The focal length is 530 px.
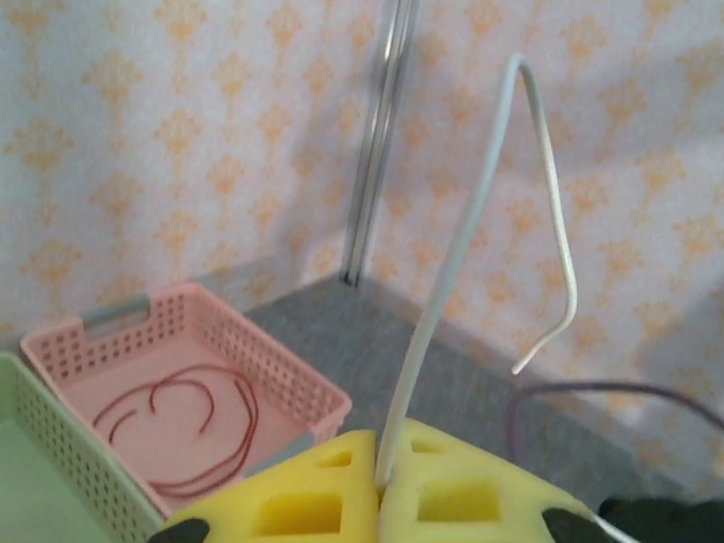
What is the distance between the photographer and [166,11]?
0.528 m

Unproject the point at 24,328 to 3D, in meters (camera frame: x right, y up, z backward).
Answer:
(-0.351, -0.060, -0.566)

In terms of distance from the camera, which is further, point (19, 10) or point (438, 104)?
point (438, 104)

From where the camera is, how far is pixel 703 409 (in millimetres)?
667

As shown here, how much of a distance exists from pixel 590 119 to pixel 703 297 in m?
0.260

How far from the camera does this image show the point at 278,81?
0.676 metres

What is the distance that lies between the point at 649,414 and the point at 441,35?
606mm

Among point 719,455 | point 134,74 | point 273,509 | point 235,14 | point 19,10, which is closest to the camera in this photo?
point 273,509

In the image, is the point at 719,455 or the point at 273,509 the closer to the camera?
the point at 273,509

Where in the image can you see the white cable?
(457, 268)

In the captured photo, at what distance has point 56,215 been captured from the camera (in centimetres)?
53.8

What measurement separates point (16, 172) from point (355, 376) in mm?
451

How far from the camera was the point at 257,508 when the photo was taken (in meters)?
0.067

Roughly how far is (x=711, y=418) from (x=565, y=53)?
1.647 feet

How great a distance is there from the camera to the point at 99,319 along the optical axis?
0.618 m

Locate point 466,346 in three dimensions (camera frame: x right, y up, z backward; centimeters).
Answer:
(16.8, -12.0, -84.9)

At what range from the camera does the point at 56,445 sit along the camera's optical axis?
0.513 meters

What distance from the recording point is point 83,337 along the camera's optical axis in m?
0.610
